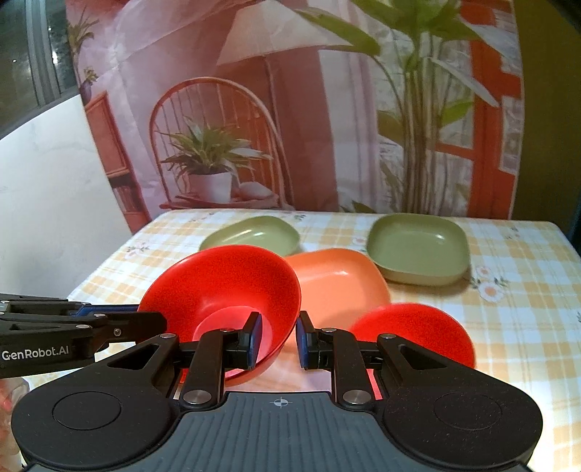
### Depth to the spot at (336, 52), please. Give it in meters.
Somewhere near 0.386 m.

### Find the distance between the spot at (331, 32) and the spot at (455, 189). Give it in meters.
Estimated: 0.375 m.

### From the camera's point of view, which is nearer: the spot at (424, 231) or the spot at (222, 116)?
The spot at (424, 231) is nearer.

